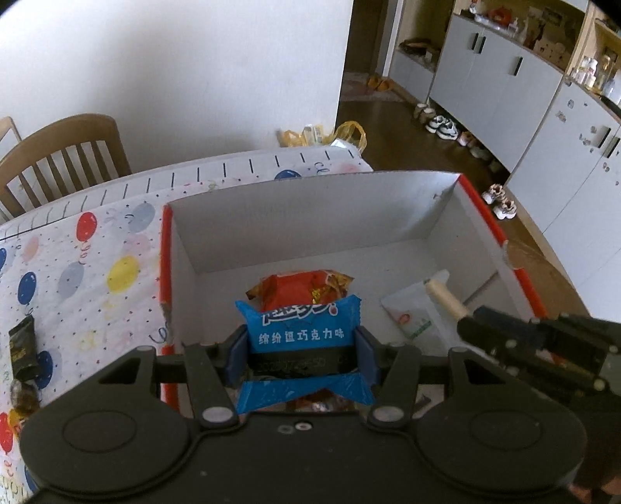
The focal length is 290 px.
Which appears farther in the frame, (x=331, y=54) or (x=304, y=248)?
(x=331, y=54)

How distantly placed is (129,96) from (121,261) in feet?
2.663

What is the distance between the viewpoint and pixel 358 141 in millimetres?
1078

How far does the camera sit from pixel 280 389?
0.127 metres

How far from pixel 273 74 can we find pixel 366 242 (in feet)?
2.850

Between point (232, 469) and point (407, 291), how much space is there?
10.03 inches

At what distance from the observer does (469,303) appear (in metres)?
0.268

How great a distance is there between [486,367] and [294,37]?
105.2 centimetres

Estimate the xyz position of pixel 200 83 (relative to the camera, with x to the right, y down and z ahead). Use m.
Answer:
(-0.358, -0.616, 0.802)

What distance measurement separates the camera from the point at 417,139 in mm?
1828

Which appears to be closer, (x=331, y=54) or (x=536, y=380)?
(x=536, y=380)

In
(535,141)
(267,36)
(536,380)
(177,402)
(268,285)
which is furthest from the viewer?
(535,141)

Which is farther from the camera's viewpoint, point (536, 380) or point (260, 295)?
point (260, 295)

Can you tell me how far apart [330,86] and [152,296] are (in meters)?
1.035

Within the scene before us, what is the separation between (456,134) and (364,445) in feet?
7.597

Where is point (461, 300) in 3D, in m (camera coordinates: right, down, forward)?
(0.169, 0.040, 0.279)

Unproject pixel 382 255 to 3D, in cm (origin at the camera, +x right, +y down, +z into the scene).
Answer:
(8.6, -0.9, 31.7)

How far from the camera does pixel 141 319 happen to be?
258 mm

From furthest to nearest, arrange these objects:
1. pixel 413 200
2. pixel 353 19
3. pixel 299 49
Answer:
pixel 353 19 > pixel 299 49 > pixel 413 200

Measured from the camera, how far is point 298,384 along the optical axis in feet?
0.415

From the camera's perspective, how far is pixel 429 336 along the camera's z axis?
241 mm

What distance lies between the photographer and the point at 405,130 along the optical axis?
6.201 feet

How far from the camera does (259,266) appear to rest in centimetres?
29.9
